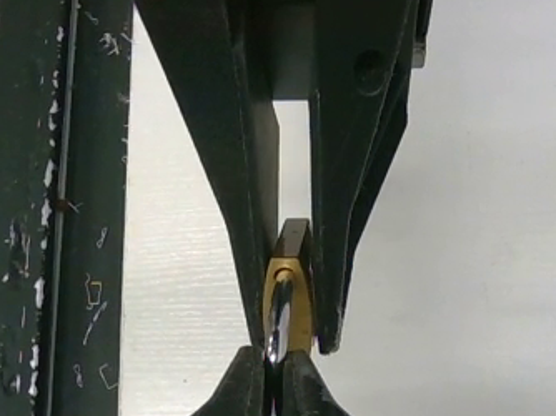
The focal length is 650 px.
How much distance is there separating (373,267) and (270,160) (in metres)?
0.176

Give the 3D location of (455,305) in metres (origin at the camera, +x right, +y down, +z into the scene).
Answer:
(0.091, 0.050, 0.331)

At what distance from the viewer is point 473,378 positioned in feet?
1.038

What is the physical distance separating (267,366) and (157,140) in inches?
10.46

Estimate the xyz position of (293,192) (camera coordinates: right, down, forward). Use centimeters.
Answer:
(0.9, -0.8, 36.1)

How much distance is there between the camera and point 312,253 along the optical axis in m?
0.172

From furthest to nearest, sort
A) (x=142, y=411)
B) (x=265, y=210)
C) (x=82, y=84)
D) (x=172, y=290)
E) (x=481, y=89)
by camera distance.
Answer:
(x=82, y=84) > (x=481, y=89) > (x=172, y=290) > (x=142, y=411) > (x=265, y=210)

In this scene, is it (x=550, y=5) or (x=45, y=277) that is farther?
(x=550, y=5)

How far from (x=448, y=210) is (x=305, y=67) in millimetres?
188

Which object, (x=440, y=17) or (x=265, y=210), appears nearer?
(x=265, y=210)

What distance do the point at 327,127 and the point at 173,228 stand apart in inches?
8.71

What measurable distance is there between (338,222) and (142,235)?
0.217m

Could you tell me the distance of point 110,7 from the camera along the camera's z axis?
423mm

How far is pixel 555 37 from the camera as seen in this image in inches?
15.12

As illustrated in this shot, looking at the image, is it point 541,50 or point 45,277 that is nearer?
point 45,277

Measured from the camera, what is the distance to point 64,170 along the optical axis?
15.18 inches

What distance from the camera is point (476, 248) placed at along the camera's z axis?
34.1cm

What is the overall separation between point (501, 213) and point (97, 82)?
247 mm

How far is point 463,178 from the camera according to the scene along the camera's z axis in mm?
356

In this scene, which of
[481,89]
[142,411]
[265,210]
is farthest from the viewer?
[481,89]

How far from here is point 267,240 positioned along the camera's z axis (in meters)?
0.169

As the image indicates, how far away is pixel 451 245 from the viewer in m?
0.343

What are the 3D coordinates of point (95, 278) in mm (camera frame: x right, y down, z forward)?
(-103, 40, 367)
